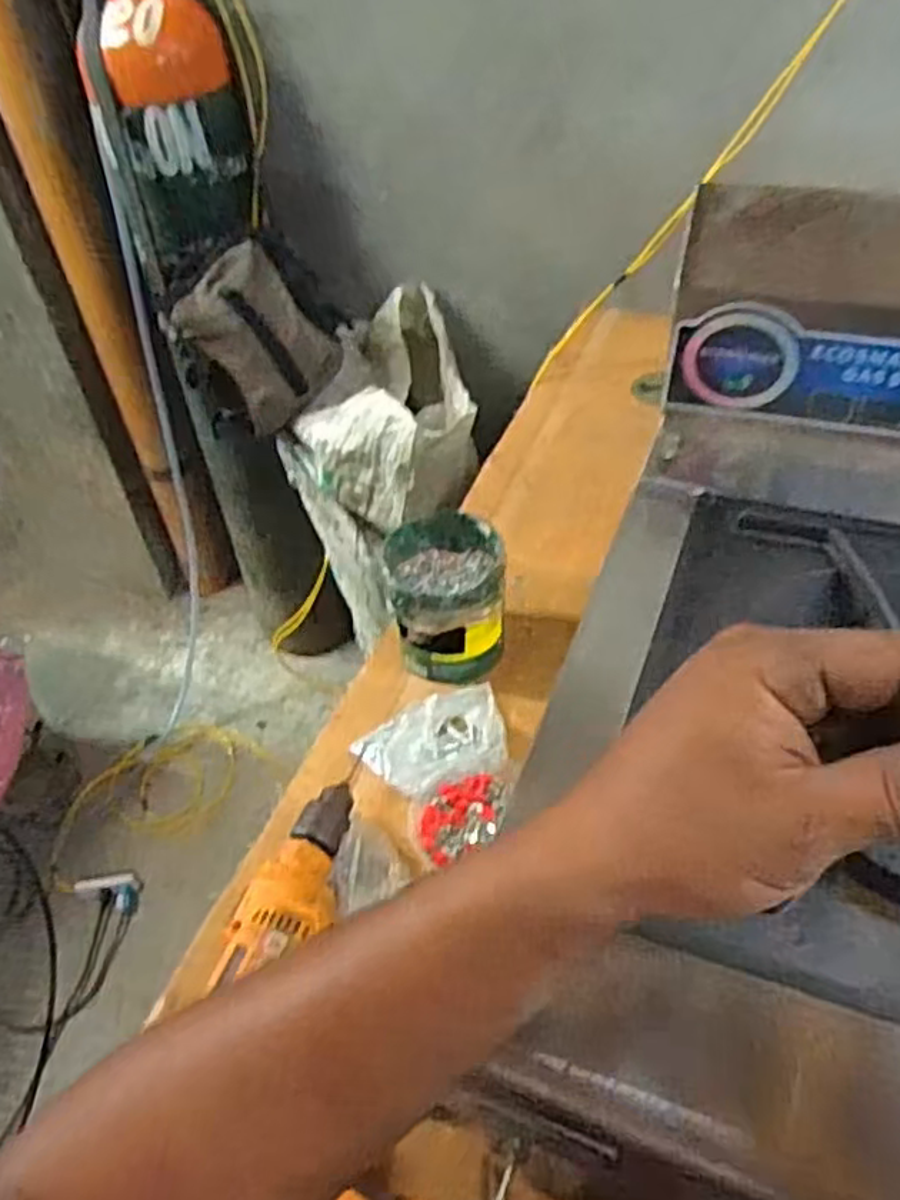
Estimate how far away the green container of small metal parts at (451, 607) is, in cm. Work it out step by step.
Opposite edges: (447, 509), (446, 684)
Actual size ≈ 16.8 cm
Apparent size = √((447 - 446)² + (684 - 509)²) = 175 px
Focal length ≈ 870 px
Distance from the camera = focal length × actual size / apparent size = 870 × 16.8 / 175 = 83.5 cm
